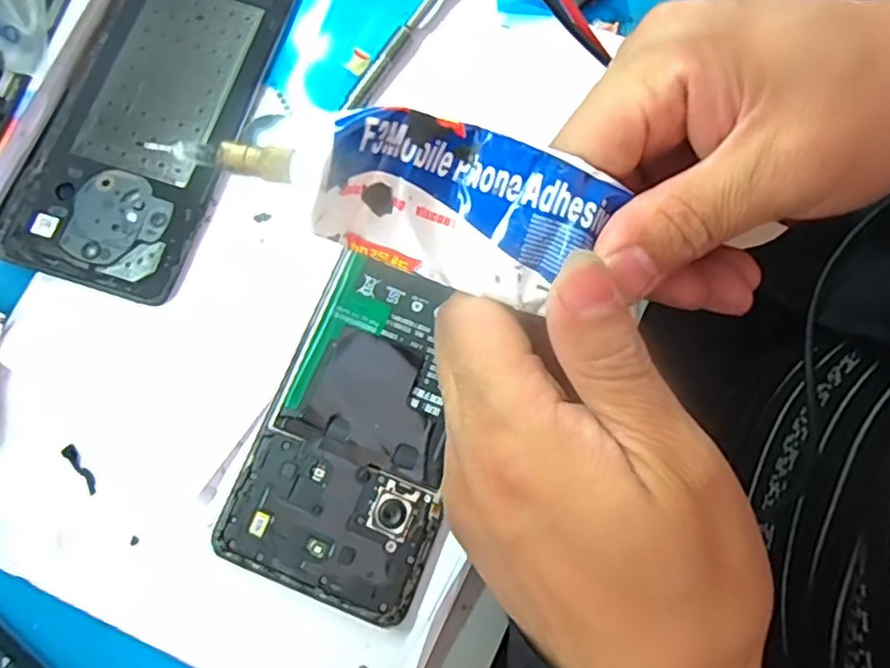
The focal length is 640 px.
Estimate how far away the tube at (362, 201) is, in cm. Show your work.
Edge pixels: (145, 144), (551, 285)
Physical size ≈ 11.8 cm
Size in the image = √((551 - 145)² + (285 - 144)²) = 430 px
Depth = focal length · physical size / size in the image = 640 · 11.8 / 430 = 17.6 cm
